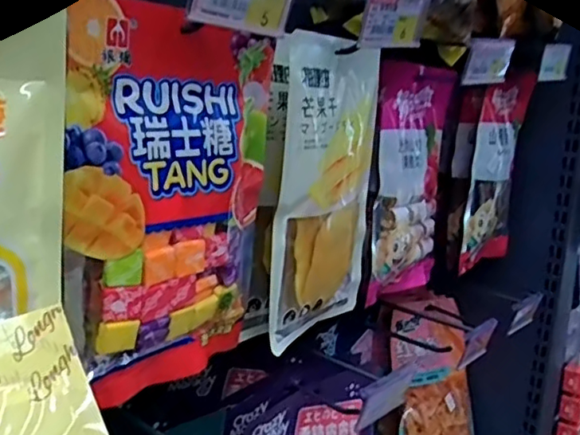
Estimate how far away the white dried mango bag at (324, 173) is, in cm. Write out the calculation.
Opposite edges: (307, 31), (279, 355)
Physical size ≈ 28.1 cm
Size in the image = √((307 − 279)² + (355 − 31)²) = 325 px
Focal length ≈ 610 px
Depth = focal length × physical size ÷ size in the image = 610 × 28.1 ÷ 325 = 52.7 cm
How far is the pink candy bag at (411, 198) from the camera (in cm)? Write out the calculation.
Opposite edges: (419, 63), (402, 291)
Physical size ≈ 25.3 cm
Size in the image = √((419 − 402)² + (291 − 63)²) = 229 px
Depth = focal length × physical size ÷ size in the image = 610 × 25.3 ÷ 229 = 67.4 cm
